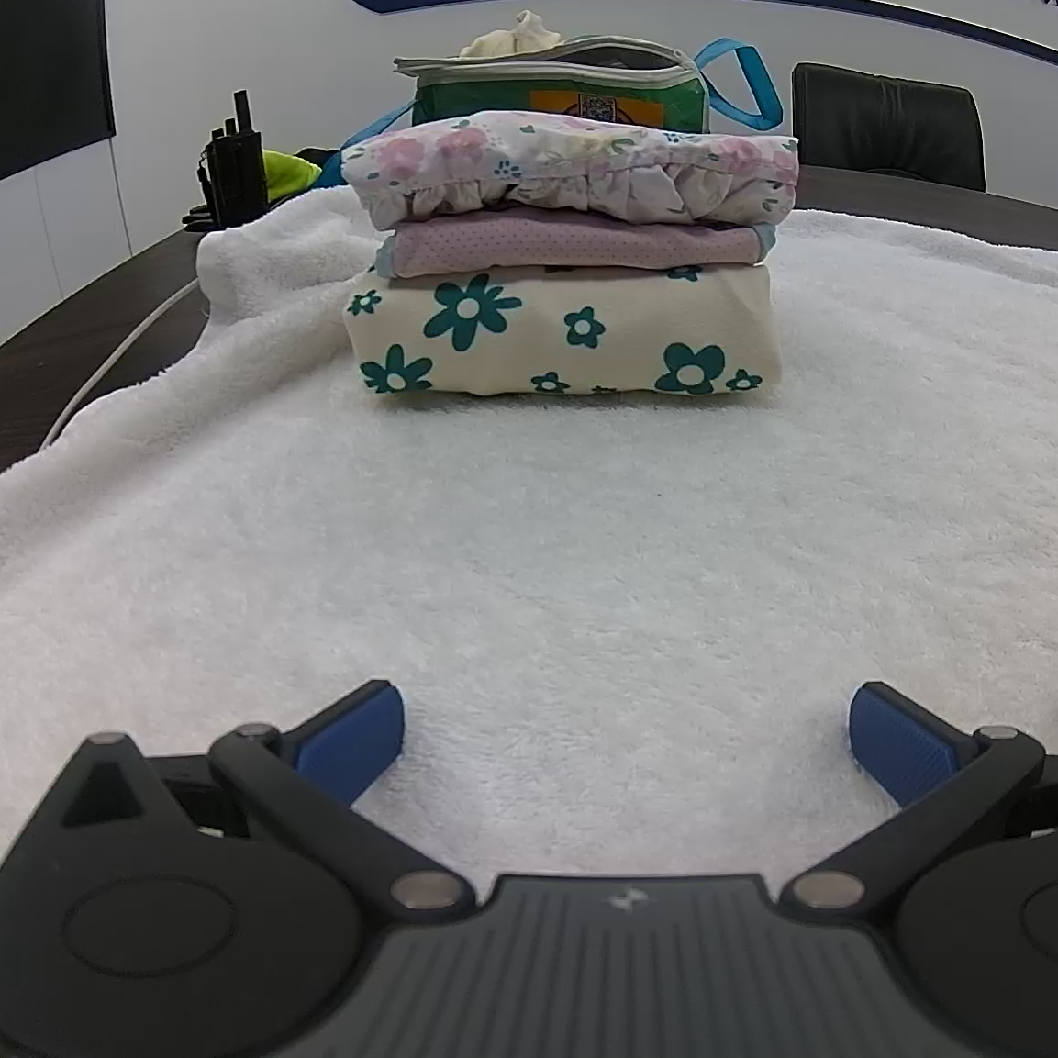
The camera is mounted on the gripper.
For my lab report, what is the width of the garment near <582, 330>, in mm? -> 47 mm
